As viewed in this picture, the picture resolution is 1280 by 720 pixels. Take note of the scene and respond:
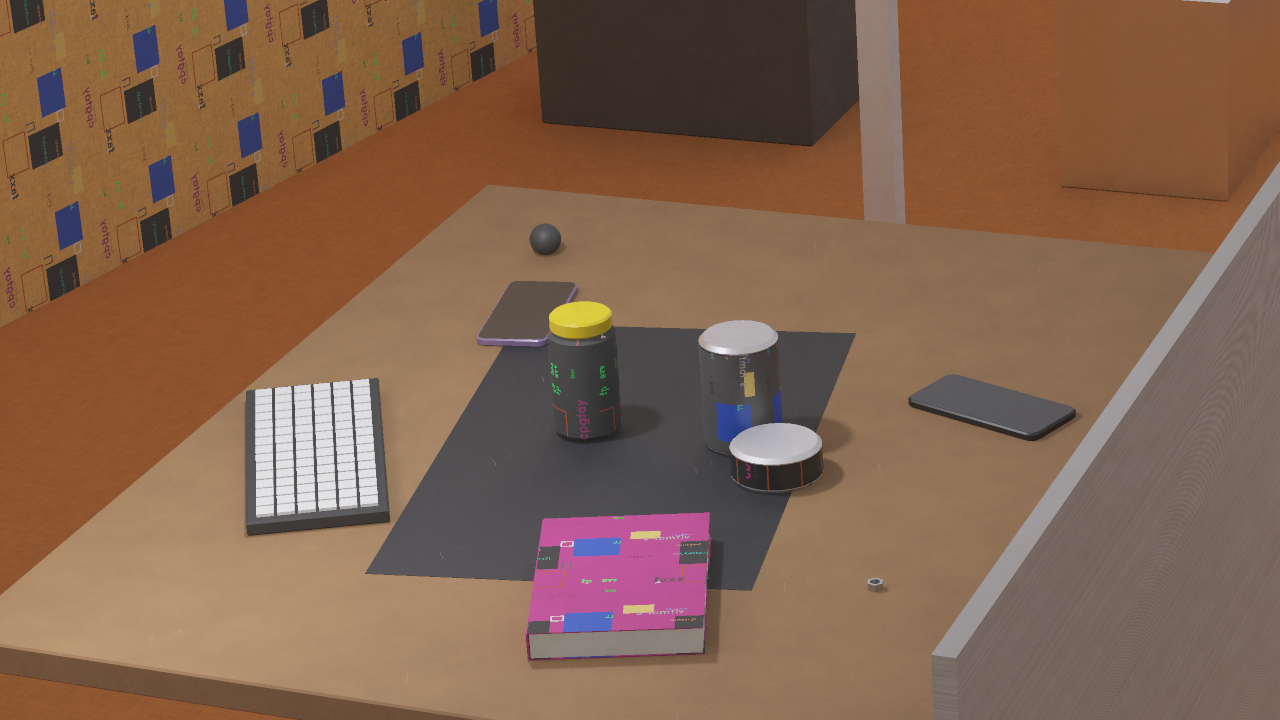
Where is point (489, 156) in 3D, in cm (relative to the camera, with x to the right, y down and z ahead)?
(-27.3, -36.9, 688.8)

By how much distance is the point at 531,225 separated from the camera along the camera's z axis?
13.486 feet

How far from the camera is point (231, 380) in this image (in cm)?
603.2

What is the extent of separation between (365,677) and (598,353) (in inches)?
19.42

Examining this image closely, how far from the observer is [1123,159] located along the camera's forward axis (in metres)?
6.50

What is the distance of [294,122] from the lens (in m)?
6.84

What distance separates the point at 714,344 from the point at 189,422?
8.231 feet

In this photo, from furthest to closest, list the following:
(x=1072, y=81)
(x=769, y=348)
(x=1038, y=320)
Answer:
(x=1072, y=81) → (x=1038, y=320) → (x=769, y=348)

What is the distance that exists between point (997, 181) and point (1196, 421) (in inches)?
122.94

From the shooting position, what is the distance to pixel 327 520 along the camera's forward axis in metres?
3.45

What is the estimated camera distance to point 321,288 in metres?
6.36

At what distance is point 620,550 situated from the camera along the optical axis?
10.890ft

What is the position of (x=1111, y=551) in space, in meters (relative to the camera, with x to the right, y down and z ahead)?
(0.407, 0.165, 3.286)

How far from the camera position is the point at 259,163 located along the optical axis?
266.74 inches

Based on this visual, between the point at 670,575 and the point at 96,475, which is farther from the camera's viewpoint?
the point at 96,475

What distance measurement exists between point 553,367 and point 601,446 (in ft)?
0.29

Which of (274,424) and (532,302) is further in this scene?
(532,302)
